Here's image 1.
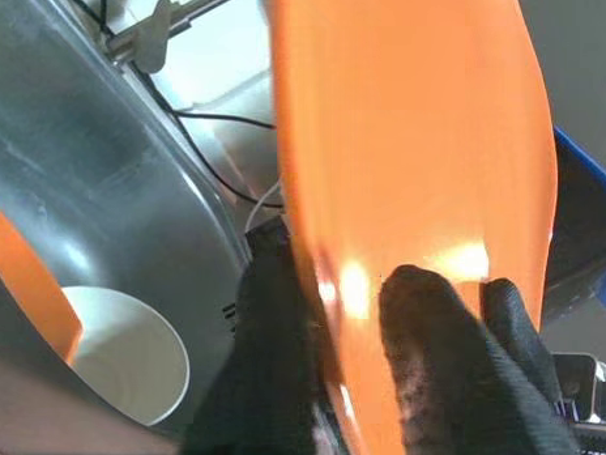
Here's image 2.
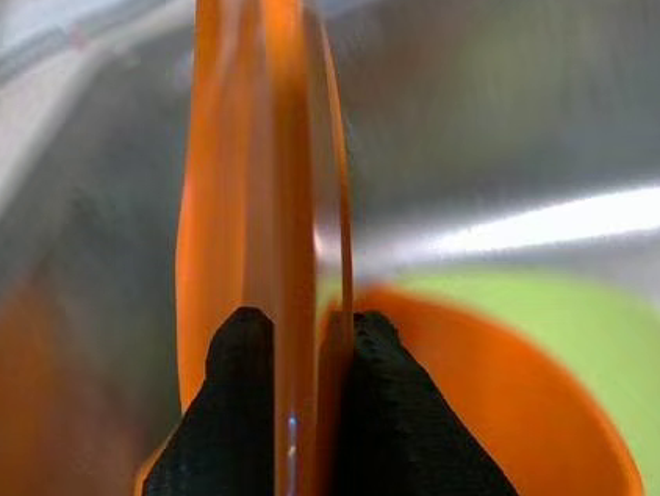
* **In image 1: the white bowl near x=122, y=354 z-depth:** 0.486 m.
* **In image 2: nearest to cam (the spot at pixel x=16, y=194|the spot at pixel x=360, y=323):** The spot at pixel x=360, y=323.
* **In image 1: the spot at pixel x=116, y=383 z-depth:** 0.472 m.
